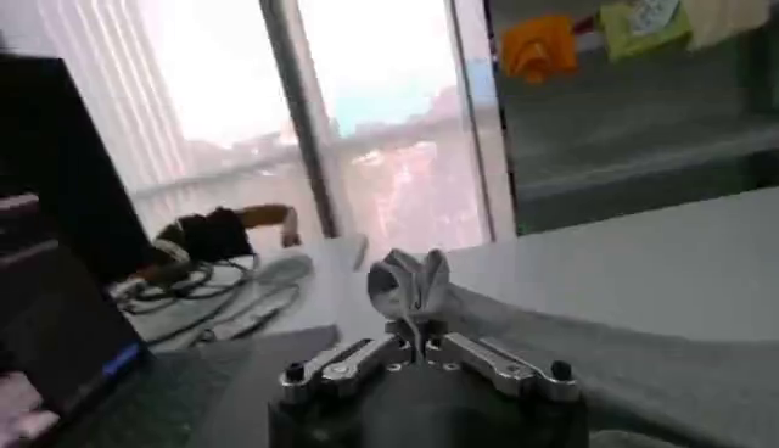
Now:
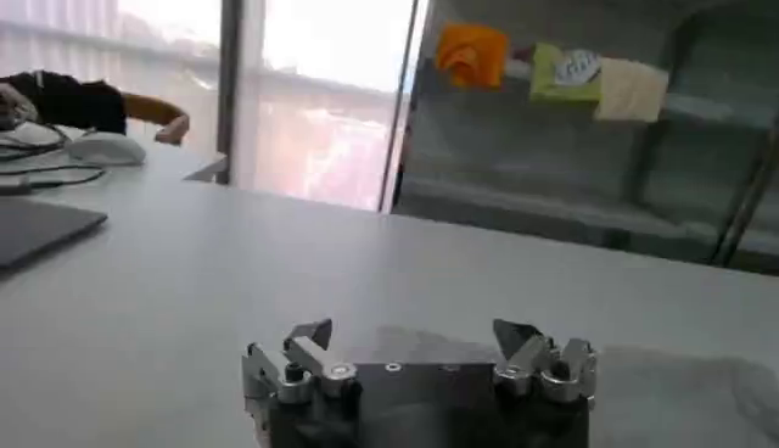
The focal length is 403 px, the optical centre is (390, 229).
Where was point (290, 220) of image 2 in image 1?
[472, 274]
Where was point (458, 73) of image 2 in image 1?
[532, 70]
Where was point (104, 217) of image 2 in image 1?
[334, 326]
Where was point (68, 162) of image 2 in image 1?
[264, 290]
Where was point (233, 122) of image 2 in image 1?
[328, 197]
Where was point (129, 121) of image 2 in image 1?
[248, 232]
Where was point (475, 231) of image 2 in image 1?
[643, 218]
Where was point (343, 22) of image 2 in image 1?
[393, 71]
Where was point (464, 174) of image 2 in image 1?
[567, 161]
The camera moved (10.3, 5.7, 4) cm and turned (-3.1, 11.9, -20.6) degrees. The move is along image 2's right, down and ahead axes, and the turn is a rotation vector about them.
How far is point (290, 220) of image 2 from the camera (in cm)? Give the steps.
Match in image 1: (472, 274)
Lens distortion: small
With the camera's turn undone = (472, 274) rotated by (3.1, -11.9, 20.6) degrees = (372, 263)
Shift in x = 372 - 290 = 82 px
Pixels from centre = 372 - 390 = -18 px
Depth = (focal length * move right - pixels from centre * move ahead) / shift = (403 * 10.3 - (-18) * 4) / 82 = (4150.9 - (-72)) / 82 = 4222.9 / 82 = 51.5 cm
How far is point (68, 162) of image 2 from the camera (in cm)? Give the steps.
Match in image 1: (264, 290)
Lens distortion: small
With the camera's turn undone = (264, 290) rotated by (3.1, -11.9, 20.6) degrees = (155, 205)
Shift in x = 155 - 68 = 87 px
Pixels from centre = 155 - 390 = -235 px
Depth = (focal length * move right - pixels from centre * move ahead) / shift = (403 * 10.3 - (-235) * 4) / 87 = (4150.9 - (-940)) / 87 = 5090.9 / 87 = 58.5 cm
